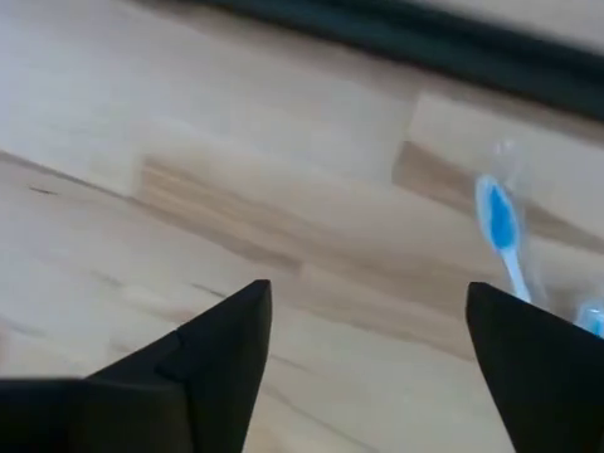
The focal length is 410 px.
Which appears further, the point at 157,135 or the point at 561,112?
the point at 157,135

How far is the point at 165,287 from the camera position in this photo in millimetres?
213

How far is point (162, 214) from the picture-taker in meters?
0.21

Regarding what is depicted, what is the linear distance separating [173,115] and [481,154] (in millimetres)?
143

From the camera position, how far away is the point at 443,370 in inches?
7.25

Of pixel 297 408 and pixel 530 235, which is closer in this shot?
pixel 530 235

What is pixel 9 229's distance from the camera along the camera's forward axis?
9.07 inches

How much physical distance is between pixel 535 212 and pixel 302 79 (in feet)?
0.38

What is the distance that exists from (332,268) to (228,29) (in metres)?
0.12

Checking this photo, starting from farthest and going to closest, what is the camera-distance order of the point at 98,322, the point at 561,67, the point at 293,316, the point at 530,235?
the point at 98,322 → the point at 293,316 → the point at 530,235 → the point at 561,67

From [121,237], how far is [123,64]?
85 millimetres

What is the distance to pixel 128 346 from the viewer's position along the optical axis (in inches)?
8.77

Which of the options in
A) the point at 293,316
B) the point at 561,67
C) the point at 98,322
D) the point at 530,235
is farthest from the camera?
the point at 98,322

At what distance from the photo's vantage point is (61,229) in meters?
0.22

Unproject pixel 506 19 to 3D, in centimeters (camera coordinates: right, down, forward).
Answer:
(7.8, -7.9, 15.0)

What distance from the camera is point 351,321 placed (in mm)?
192

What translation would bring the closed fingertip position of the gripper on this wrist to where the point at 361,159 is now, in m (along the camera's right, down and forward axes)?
(0.008, -0.049, 0.073)

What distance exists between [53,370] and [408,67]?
246 mm

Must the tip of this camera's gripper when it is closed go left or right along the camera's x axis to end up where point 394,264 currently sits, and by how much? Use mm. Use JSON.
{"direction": "right", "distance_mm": 24}

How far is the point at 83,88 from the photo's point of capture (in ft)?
0.69

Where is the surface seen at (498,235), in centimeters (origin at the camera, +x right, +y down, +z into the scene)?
(8.5, 0.4, 17.0)

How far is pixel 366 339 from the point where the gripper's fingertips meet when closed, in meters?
0.09

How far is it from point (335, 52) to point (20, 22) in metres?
0.16

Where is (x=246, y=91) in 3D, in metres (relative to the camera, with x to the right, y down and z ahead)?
(-0.025, -0.062, 0.190)

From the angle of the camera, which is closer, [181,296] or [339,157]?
[339,157]

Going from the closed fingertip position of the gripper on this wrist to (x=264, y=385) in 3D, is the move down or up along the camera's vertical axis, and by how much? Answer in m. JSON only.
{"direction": "down", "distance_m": 0.062}

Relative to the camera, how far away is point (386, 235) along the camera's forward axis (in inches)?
7.19
